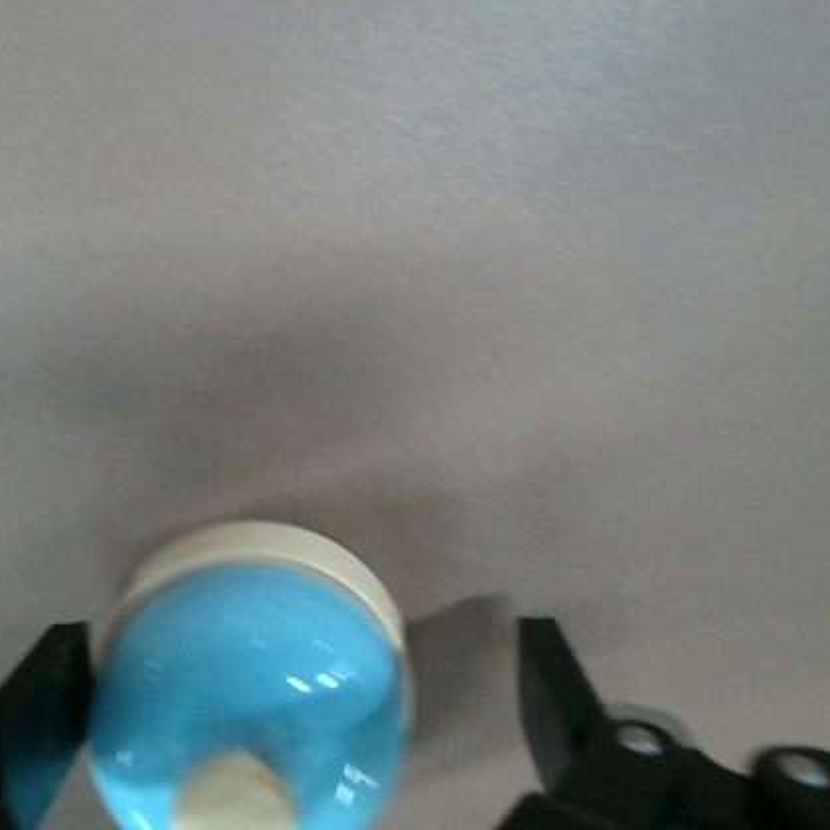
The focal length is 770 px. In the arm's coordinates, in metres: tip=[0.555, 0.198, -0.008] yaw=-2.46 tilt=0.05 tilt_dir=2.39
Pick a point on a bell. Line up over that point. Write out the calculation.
Bell: at (251, 702)
Where the gripper would land: (304, 637)
Error right in the image ~ -0.007 m
Error up in the image ~ 0.008 m, after correcting for the viewing angle (in raw pixels, the point is below the landing spot)
Image right, in the arm's axes = (cos(yaw), sin(yaw)) = (cos(-2.46), sin(-2.46)) = (-0.777, -0.630)
Image up, in the arm's axes = (-sin(yaw), cos(yaw)) = (0.630, -0.777)
Move = error right * image right + error up * image up = -0.007 * (-0.777, -0.630) + 0.008 * (0.630, -0.777) = (0.010, -0.002) m
Goal = tip + move = (0.555, 0.198) + (0.010, -0.002) = (0.565, 0.196) m
Distance to move = sqrt(0.010**2 + (-0.002)**2) = 0.010 m
Lined up already (within 0.02 m)? 0.010 < 0.02, so yes
